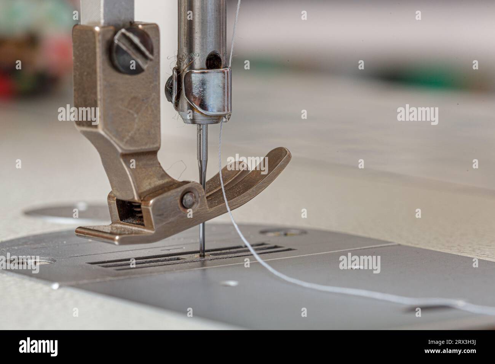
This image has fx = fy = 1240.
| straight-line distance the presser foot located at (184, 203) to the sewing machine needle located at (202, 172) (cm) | 1.1 |
